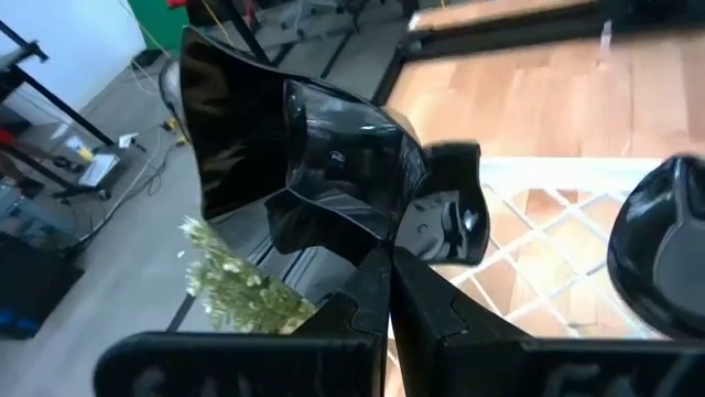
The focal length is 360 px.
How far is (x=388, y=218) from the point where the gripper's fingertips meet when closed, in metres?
0.021

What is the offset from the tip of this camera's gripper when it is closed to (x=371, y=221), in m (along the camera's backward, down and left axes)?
(-0.017, -0.012, 0.004)

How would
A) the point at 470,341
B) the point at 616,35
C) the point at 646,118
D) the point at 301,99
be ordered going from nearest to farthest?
the point at 470,341 → the point at 301,99 → the point at 646,118 → the point at 616,35

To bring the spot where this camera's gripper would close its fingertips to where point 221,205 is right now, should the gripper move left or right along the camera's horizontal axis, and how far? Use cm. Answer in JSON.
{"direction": "left", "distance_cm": 6.0}

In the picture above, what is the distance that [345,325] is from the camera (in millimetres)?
61

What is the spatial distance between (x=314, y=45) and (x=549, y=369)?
10.443 ft

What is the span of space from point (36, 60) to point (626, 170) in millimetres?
3752

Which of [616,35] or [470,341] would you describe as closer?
[470,341]

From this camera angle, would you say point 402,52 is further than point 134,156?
No

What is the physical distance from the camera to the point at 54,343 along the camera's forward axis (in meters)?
1.922

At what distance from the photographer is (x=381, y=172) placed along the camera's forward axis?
12.6 cm

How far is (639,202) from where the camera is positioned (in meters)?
0.171

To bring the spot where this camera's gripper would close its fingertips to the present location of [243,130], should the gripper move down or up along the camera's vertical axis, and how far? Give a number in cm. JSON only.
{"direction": "up", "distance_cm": 4.5}

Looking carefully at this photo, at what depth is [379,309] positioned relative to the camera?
6.8 cm

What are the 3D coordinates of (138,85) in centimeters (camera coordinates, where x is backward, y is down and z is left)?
(-390.9, -128.8, 240.3)

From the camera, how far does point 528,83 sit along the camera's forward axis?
505 mm

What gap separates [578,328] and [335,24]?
3.151 meters

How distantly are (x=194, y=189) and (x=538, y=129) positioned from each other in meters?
2.264

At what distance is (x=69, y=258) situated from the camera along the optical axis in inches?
92.11

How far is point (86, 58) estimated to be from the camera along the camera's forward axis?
351.8 centimetres

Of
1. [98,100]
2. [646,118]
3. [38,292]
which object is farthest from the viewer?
[98,100]

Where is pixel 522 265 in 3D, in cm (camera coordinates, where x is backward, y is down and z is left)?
(-35.6, 6.3, -16.8)

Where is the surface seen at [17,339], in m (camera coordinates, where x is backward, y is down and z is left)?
(-2.040, 0.790, 1.952)

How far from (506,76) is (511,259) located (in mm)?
305

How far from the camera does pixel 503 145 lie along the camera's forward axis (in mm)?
456

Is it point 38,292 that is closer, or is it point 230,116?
point 230,116

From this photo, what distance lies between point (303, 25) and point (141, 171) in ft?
6.200
